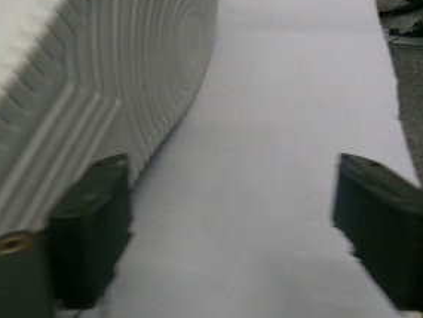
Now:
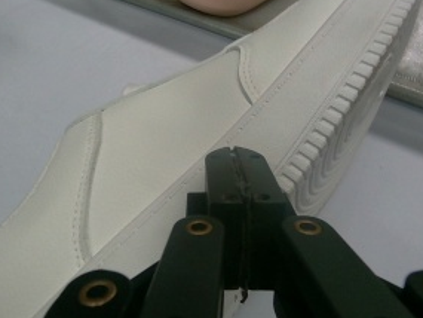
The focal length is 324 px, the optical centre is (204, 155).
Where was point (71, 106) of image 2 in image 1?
out of view
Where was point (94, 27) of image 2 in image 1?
out of view
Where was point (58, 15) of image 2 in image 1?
out of view
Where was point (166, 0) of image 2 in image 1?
out of view
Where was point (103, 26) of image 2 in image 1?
out of view
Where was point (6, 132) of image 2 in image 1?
out of view
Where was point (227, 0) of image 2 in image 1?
out of view
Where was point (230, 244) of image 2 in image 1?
on the gripper
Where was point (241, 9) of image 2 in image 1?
out of view
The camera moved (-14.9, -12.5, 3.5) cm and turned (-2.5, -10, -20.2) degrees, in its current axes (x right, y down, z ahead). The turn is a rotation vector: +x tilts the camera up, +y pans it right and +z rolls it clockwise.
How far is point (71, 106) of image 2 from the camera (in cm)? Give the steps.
Match in image 1: out of view, so can't triangulate
Estimated depth ≈ 26.1 cm
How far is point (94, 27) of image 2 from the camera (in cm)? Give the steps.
Match in image 1: out of view, so can't triangulate
Estimated depth ≈ 32.0 cm
